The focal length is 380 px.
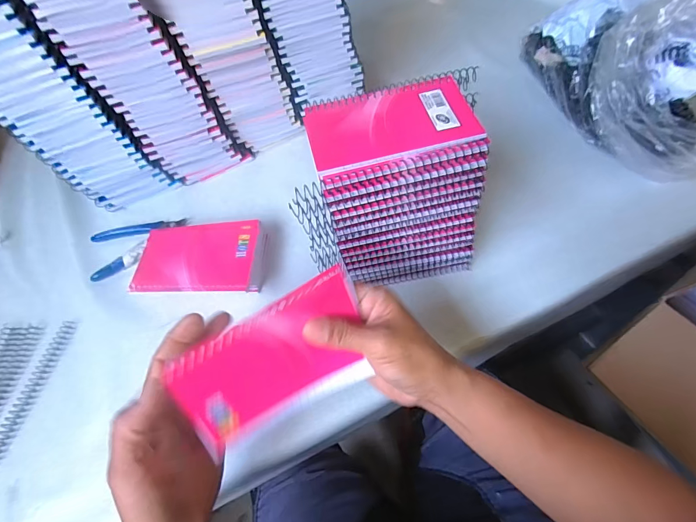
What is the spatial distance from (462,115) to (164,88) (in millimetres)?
322

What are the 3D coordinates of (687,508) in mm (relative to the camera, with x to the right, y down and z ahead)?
(226, 165, 249)

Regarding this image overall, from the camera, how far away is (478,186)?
1.020 feet

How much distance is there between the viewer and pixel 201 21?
0.388m

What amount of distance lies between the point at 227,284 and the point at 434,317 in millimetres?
216

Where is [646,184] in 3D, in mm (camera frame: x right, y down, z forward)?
(352, -90, 442)

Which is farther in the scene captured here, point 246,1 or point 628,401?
point 628,401

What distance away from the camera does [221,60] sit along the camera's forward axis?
42.2 cm

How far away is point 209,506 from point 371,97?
33.7cm

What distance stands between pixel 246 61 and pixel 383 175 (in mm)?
263

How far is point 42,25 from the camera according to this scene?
336 mm

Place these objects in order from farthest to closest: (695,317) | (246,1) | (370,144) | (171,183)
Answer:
(695,317) > (171,183) > (246,1) > (370,144)

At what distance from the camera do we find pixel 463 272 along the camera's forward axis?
0.406 m

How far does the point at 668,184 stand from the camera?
1.436ft

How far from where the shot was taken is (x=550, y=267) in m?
0.409

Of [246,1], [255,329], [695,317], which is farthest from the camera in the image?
[695,317]

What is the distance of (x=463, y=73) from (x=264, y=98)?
335mm

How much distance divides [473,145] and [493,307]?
0.177 meters

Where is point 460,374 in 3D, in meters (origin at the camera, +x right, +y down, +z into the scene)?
(0.080, 0.080, 0.266)

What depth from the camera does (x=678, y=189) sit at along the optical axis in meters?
0.435

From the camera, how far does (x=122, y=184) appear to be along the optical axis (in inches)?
19.49

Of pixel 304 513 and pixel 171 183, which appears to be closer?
pixel 304 513
